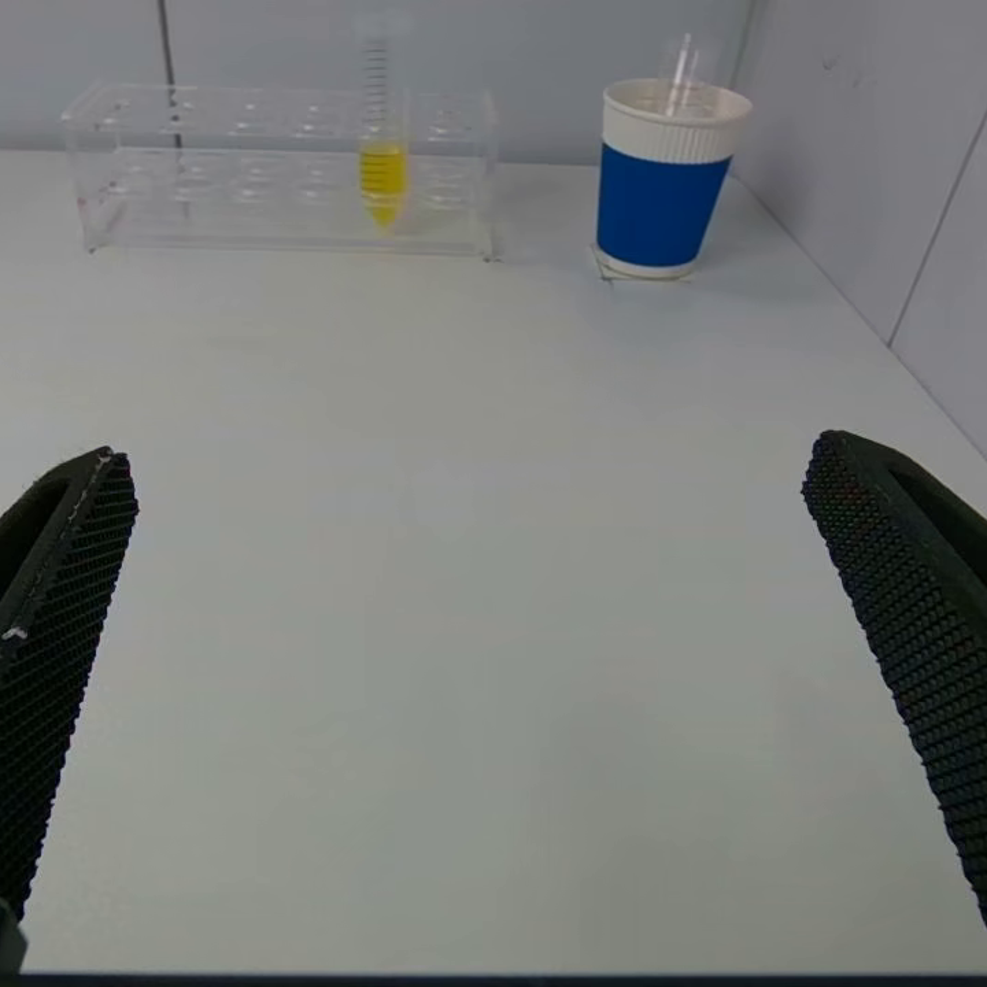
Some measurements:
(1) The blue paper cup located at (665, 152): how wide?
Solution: 0.063 meters.
